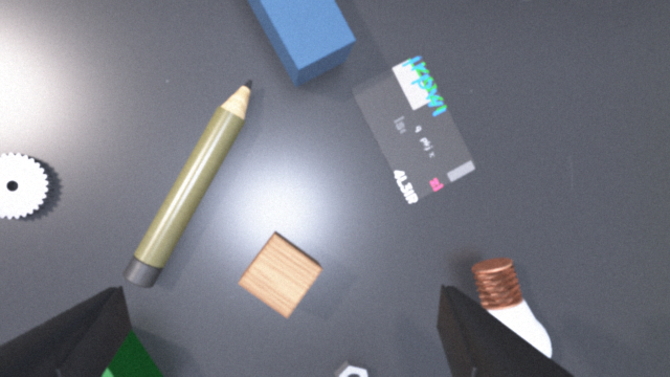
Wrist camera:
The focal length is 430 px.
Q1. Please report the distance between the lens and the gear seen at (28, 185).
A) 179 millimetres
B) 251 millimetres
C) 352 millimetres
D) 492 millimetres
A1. B)

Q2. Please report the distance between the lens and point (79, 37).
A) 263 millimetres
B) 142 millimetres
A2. A)

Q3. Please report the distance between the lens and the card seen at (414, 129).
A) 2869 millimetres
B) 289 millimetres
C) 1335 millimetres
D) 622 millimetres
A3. B)

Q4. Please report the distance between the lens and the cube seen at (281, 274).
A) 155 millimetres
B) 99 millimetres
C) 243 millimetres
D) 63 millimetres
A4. C)

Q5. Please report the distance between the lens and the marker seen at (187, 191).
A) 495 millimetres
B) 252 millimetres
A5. B)

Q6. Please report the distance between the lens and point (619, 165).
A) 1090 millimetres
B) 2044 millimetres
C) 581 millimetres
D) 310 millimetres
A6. D)

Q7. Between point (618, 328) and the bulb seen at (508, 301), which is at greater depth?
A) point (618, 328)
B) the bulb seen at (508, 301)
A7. A)

